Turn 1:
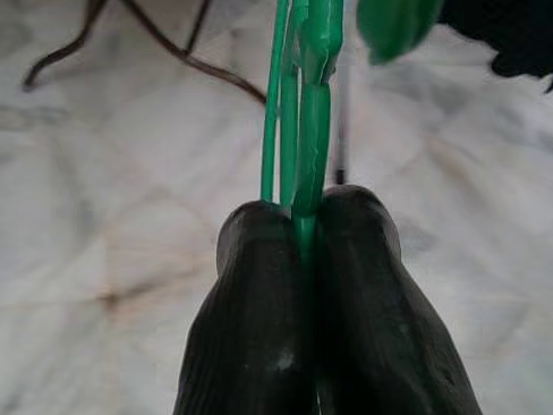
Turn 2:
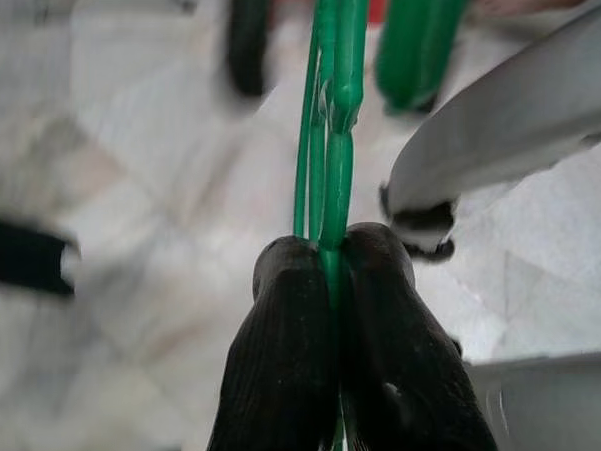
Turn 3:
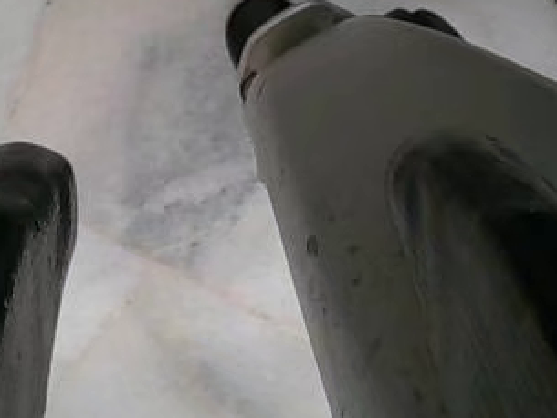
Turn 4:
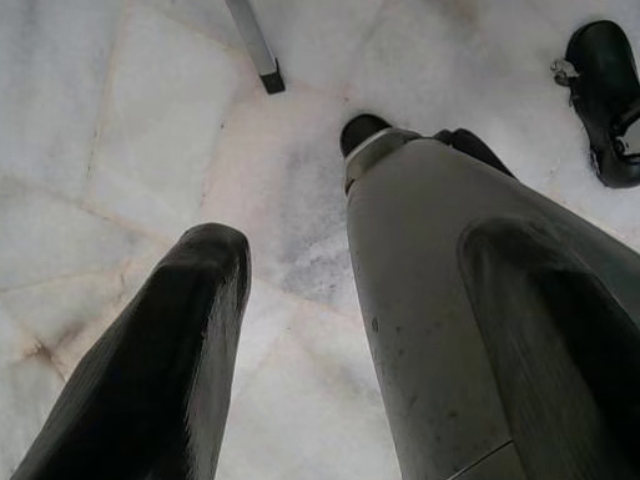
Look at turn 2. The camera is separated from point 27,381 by 34.8 in.
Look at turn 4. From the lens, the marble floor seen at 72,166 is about 24.6 in away.
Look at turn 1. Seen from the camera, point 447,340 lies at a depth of 2.4 in.
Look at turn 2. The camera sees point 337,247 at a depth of 3.3 in.
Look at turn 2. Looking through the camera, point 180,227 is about 36.0 in away.
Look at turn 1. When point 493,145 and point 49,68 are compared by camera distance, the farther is point 49,68.
